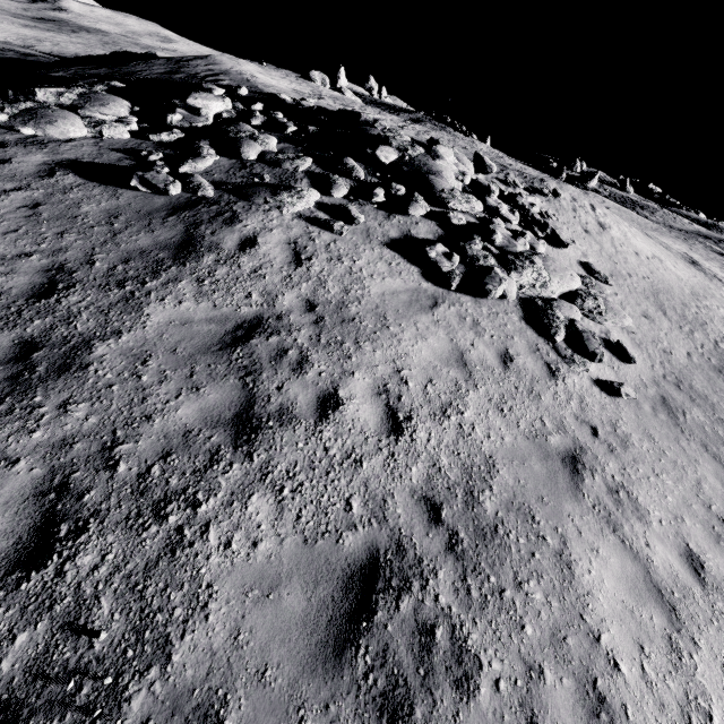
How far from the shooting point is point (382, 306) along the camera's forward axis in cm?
745

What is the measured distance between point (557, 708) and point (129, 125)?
14427 mm

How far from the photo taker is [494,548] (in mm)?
4484

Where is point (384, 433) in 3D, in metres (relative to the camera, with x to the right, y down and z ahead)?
(0.32, 1.05, 5.29)

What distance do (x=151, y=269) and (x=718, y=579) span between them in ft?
33.4

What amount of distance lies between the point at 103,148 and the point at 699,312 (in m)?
19.6

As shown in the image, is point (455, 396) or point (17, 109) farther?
point (17, 109)

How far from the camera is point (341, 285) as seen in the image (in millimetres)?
7539

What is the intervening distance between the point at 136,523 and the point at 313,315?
4.19 m

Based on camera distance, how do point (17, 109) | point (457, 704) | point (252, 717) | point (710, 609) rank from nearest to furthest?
point (252, 717), point (457, 704), point (710, 609), point (17, 109)

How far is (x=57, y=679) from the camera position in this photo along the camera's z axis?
2.81 metres

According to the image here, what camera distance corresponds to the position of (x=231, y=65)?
17.9m

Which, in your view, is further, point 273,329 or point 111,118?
point 111,118

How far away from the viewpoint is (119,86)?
12.0m

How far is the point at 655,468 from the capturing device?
656 cm

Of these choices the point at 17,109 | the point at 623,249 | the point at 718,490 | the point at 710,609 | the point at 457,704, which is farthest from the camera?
the point at 623,249

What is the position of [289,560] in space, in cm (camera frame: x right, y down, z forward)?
(-77, 209, 380)

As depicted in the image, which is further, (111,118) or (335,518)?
(111,118)

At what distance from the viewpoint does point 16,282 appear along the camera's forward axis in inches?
224

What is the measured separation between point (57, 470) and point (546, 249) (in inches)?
509

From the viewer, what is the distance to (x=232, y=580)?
11.6 ft

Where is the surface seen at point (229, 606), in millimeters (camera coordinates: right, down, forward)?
(-1239, 2283, 3375)

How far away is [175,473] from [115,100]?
12.3 meters
